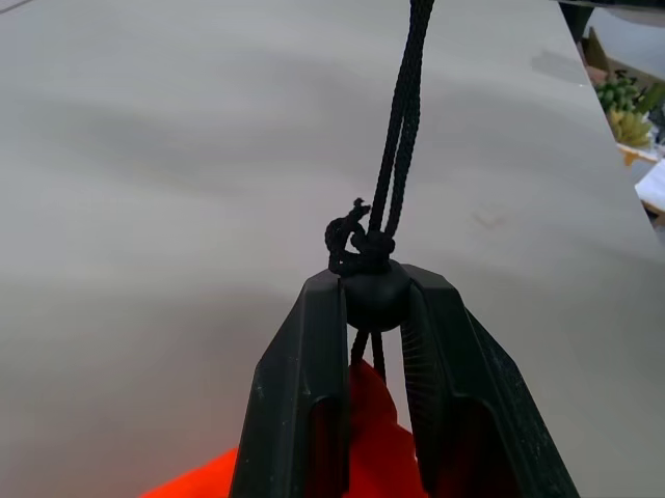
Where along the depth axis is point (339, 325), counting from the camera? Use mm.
73
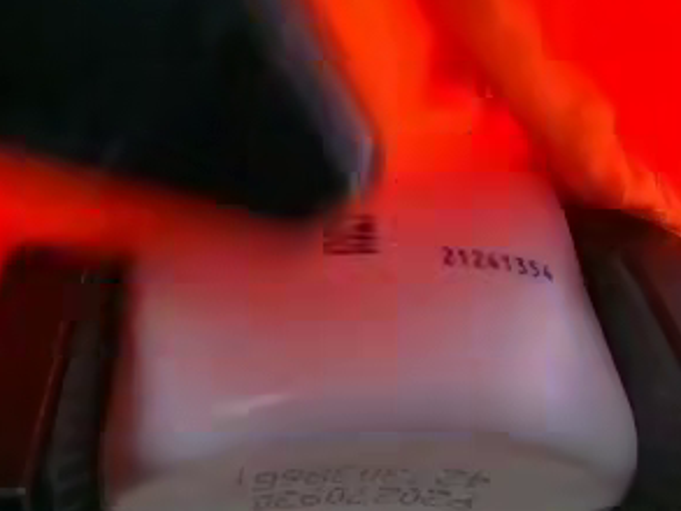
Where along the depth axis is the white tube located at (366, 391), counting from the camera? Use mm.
67
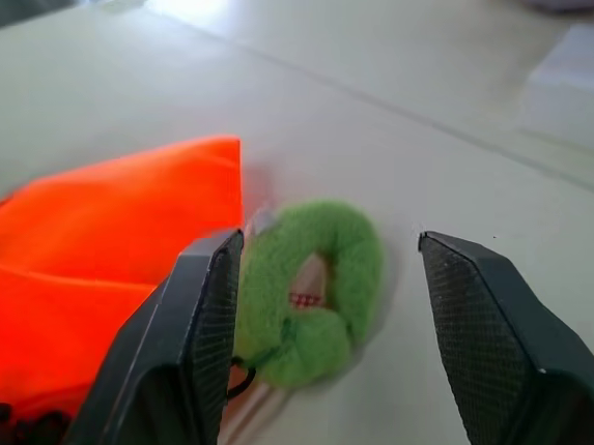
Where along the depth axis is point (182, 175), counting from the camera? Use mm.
170
